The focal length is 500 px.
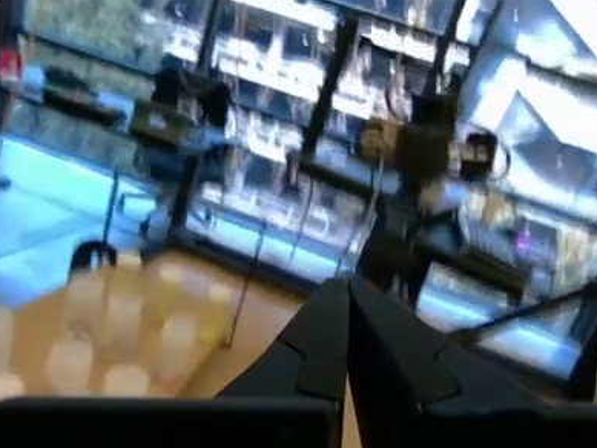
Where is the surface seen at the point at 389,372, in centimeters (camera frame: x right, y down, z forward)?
(1.3, 2.2, 7.4)

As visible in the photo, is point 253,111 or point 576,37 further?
point 253,111

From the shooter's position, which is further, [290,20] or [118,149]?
[118,149]

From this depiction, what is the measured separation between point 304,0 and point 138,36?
1.05m

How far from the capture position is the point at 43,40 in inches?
124.06

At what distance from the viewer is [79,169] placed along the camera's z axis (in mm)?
3257

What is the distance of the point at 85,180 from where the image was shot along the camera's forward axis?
10.650 feet

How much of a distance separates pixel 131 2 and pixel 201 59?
55.5cm

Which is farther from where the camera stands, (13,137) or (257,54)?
(13,137)

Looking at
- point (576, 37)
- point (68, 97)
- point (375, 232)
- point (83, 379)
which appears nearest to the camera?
point (83, 379)

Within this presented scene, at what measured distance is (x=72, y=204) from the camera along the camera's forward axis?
3.06 metres

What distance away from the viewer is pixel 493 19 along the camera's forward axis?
251.1 cm

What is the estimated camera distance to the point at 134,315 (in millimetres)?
493

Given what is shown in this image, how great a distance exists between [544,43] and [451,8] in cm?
50.6

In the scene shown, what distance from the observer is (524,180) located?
268.7 centimetres

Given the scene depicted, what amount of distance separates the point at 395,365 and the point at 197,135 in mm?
2172

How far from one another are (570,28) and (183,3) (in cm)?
212.8

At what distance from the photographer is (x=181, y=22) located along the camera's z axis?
9.655ft

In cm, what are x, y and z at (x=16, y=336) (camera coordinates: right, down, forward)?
(-26.5, 10.6, 46.6)

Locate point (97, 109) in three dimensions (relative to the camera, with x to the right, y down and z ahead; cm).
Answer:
(-79.8, -45.3, 196.2)

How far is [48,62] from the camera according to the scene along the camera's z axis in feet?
10.44

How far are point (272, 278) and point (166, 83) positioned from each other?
208.6 centimetres

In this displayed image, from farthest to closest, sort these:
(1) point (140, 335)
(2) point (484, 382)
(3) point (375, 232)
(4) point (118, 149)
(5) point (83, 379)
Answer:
(4) point (118, 149)
(3) point (375, 232)
(1) point (140, 335)
(5) point (83, 379)
(2) point (484, 382)
